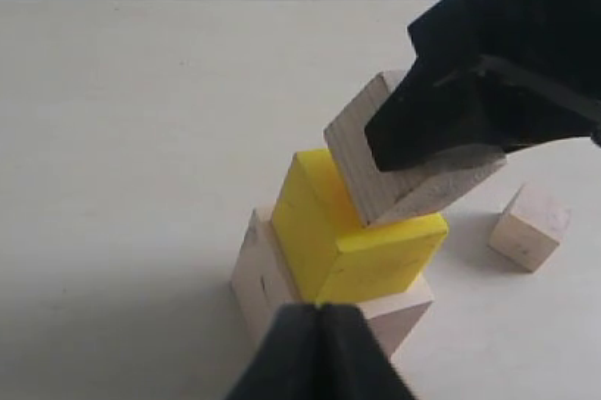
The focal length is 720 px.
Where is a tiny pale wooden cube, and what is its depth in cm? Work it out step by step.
Position in the image: (531, 228)
Edges: (511, 260), (551, 196)
Span in pixels = sqrt((551 - 511)^2 + (260 - 196)^2) = 75 px
Actual span ≈ 5.4 cm
Distance = focal length * actual span / span in pixels = 720 * 5.4 / 75 = 51.8 cm
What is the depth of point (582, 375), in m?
0.482
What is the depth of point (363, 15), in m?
0.679
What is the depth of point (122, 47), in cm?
56.9
